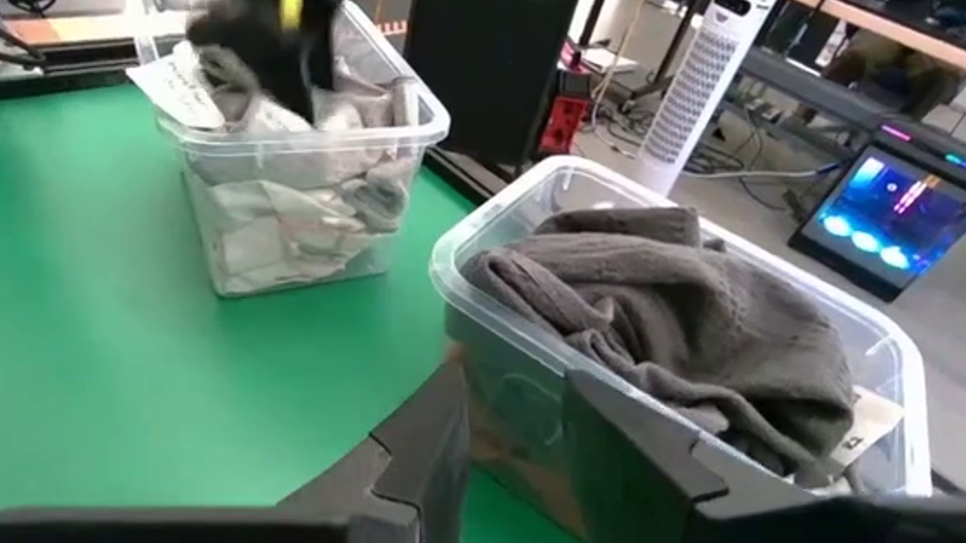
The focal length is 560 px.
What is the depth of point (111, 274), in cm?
44.3
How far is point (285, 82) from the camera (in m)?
0.368
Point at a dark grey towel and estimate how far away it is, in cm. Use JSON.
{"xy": [661, 306], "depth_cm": 30.9}
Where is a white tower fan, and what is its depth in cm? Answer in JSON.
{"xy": [701, 70], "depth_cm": 189.1}
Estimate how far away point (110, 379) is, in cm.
37.8
